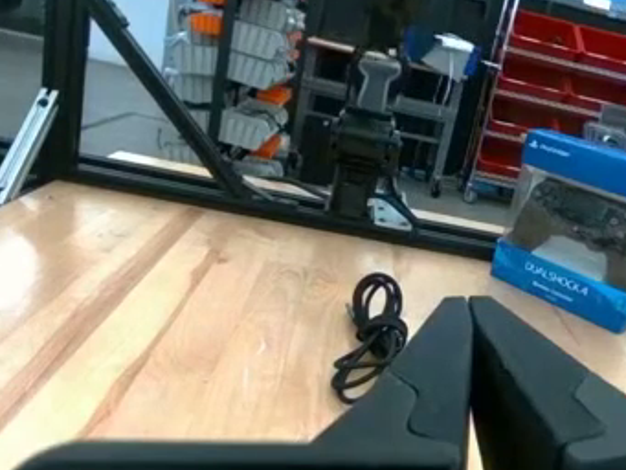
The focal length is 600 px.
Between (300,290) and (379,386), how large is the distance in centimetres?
50.8

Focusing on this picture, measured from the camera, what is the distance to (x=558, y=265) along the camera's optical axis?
637mm

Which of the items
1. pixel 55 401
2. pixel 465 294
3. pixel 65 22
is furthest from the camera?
pixel 65 22

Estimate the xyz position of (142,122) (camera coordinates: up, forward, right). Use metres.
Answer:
(0.691, 3.814, -1.019)

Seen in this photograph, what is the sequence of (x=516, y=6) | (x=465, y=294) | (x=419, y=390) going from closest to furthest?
(x=419, y=390), (x=465, y=294), (x=516, y=6)

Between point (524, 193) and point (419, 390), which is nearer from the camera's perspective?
point (419, 390)

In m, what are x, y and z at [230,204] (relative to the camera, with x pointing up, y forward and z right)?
(0.038, 0.758, -0.098)

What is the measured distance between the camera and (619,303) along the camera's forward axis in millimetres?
592

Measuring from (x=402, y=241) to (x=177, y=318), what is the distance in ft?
1.12

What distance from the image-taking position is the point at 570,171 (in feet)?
2.01

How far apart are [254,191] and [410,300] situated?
26.8 centimetres

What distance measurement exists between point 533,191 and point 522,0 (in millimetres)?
3638

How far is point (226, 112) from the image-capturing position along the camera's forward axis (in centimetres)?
279.5

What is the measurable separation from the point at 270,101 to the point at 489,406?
2.92 metres

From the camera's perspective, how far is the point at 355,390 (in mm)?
434

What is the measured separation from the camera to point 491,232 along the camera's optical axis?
0.80 metres

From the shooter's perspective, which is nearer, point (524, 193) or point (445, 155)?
point (524, 193)

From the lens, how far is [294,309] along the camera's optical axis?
1.769 ft

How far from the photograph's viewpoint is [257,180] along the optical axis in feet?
2.92

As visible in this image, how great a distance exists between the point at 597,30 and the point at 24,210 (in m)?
3.69

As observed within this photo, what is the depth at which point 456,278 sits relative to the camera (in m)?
0.67

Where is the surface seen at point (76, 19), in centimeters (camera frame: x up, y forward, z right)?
(24.1, 70.4, -26.0)
